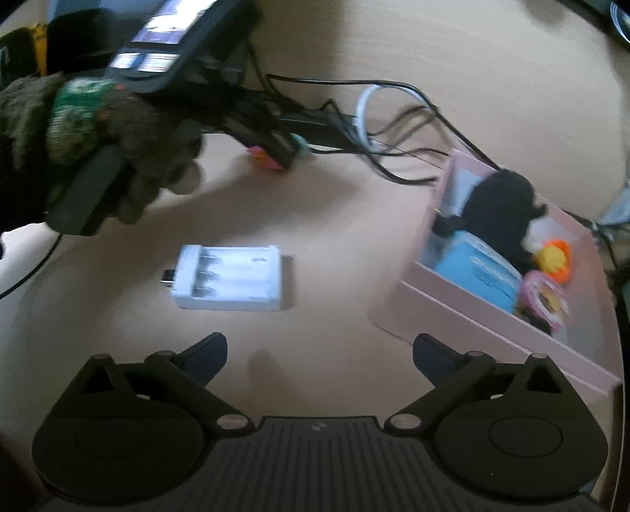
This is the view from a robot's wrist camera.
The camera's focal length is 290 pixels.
1. Figure out whether the spot at 307,92 or the spot at 412,307 is nearer the camera.
1: the spot at 412,307 2: the spot at 307,92
1
2. How far is the spot at 230,400 from the spot at 380,396?
1: 4.1 cm 2: 2.7 cm 3: 6.1 cm 4: 9.1 cm
4
3. How far back from the lens is the spot at 406,307?
1: 8.4 cm 2: 35.5 cm 3: 17.3 cm
3
4. Estimate the distance that separates the spot at 296,95 and the spot at 491,167.
1: 30.0 cm 2: 18.3 cm
1
5. Give me the depth of the spot at 296,95.
1: 58.8 cm 2: 39.5 cm 3: 87.4 cm 4: 26.6 cm
2
